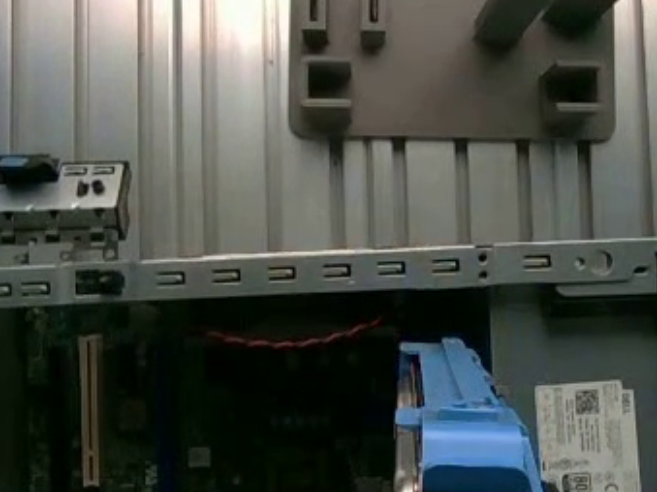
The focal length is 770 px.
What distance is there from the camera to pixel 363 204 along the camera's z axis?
0.483m

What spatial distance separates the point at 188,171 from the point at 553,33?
24.7cm

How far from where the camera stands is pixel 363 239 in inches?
18.97

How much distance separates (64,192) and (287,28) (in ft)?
0.647

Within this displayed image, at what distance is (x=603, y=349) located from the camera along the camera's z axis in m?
0.319

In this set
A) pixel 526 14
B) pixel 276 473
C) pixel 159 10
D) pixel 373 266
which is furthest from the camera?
pixel 159 10

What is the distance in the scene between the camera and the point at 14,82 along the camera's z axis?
0.493 meters

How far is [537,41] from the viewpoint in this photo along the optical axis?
475mm

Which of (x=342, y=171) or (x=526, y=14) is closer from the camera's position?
(x=526, y=14)

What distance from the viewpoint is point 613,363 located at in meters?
0.319

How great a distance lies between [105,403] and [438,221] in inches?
8.91

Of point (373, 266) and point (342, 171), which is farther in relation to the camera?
point (342, 171)

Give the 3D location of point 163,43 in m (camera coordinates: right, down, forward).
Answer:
(-0.104, -0.129, 0.491)

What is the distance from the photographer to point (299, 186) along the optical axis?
0.484 metres

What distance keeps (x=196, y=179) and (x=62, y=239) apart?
138mm

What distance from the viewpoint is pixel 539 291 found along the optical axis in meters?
0.320

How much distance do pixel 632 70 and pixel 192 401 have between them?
0.346 meters

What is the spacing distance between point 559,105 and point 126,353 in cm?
29.3

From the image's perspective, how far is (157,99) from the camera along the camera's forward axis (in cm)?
49.0

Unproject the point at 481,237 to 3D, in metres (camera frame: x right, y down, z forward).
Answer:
(0.097, -0.006, 0.479)

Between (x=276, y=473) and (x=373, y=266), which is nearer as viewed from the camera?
(x=373, y=266)

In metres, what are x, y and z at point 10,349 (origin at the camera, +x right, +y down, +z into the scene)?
(-0.179, 0.058, 0.452)

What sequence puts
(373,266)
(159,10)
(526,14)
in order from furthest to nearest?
(159,10)
(526,14)
(373,266)
